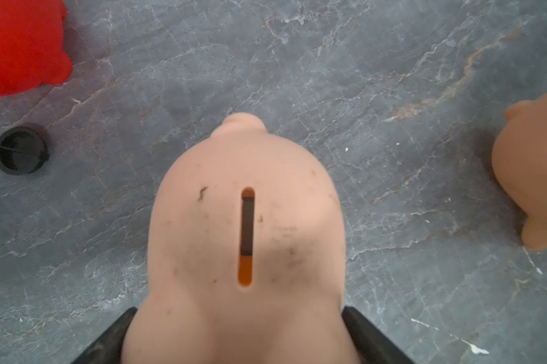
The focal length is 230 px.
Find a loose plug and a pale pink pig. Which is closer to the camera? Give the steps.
Loose plug: pixel (22, 149), depth ≈ 17.6 cm
Pale pink pig: pixel (244, 226), depth ≈ 8.2 cm
Depths: 8.2 < 17.6
Answer: pale pink pig
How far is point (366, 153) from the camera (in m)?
0.198
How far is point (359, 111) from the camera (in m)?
0.203
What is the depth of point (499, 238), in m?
0.197
